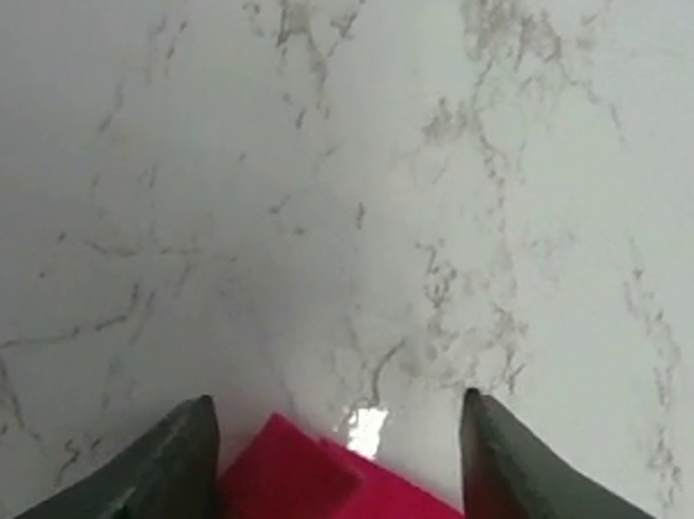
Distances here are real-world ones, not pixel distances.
distance the point at (44, 177) and the point at (127, 359)
No need to be exact.
about 31 mm
Measure the straight-line distance from the point at (543, 490) to the point at (649, 396). No need to be exact.
about 130 mm
At what distance from the camera does the point at (127, 359) appear? No need to be exact.
about 143 mm
